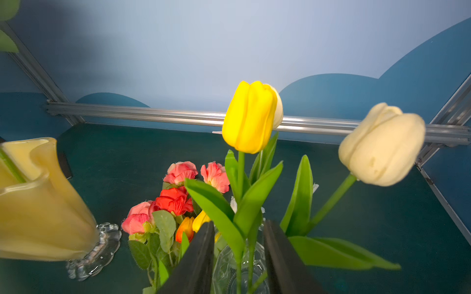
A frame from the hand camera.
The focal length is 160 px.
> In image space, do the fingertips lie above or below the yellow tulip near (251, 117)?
below
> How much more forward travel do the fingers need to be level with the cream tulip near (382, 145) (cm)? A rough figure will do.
2
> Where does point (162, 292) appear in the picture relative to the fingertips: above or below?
below
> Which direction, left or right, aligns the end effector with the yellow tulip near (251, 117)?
right
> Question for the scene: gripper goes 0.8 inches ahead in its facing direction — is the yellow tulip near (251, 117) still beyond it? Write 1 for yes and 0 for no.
1
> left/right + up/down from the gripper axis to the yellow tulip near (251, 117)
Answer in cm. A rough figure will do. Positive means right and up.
[1, 5]
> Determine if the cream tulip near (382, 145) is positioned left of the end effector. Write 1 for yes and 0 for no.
0
